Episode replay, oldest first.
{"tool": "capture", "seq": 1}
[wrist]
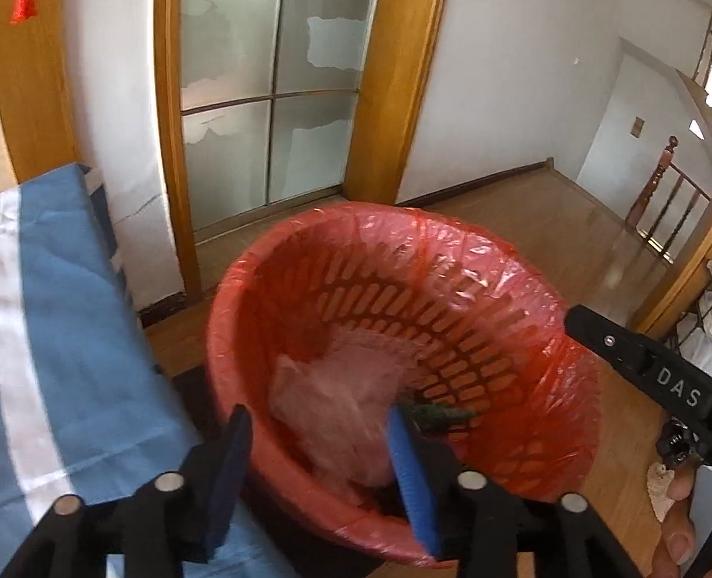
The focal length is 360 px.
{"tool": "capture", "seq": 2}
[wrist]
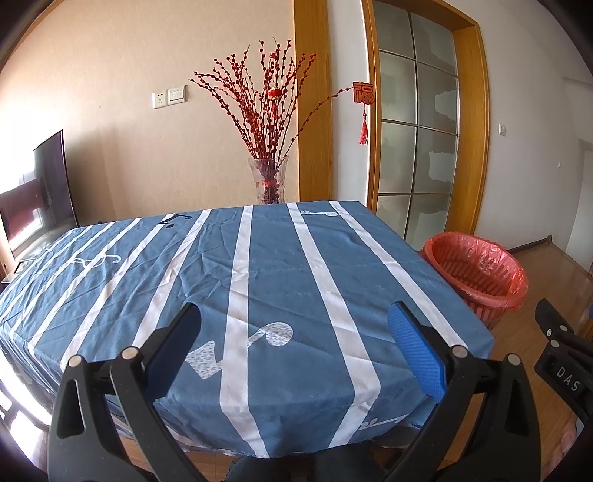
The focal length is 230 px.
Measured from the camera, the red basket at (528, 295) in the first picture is 0.30 metres away.
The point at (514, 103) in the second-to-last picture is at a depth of 1.92 metres.
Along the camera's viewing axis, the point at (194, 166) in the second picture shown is 0.96 metres out.
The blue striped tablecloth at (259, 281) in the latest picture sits 0.35 metres from the camera.
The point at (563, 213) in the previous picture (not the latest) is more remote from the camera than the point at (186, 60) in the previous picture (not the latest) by 1.62 metres.
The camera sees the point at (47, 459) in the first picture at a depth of 0.11 metres.
